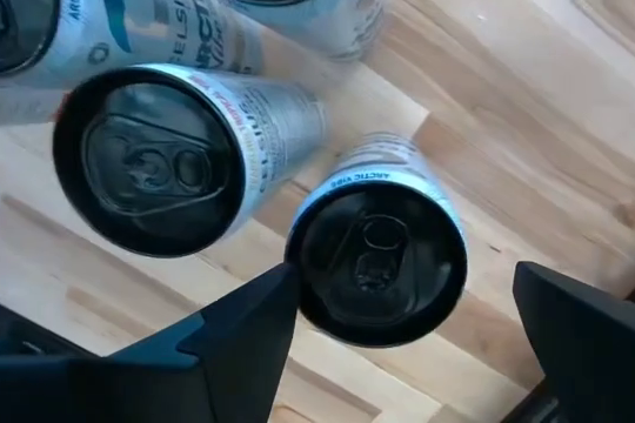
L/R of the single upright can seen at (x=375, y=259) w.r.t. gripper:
left
